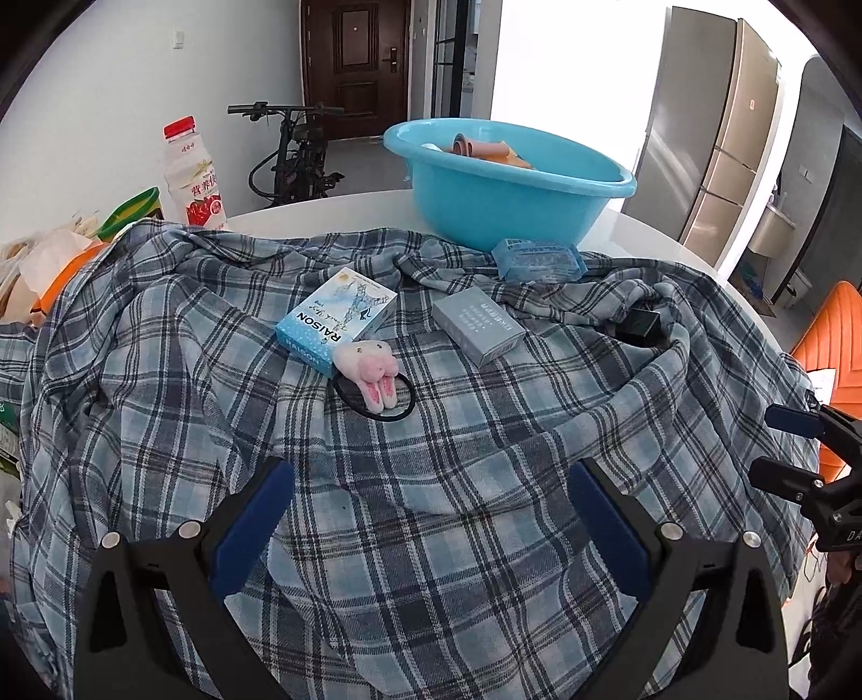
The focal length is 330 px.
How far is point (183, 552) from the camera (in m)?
0.052
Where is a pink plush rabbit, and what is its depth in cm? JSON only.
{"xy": [373, 377], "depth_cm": 21.3}
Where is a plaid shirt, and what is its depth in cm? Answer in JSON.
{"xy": [431, 485], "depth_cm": 18.9}
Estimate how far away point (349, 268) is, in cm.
27.8
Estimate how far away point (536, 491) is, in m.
0.182
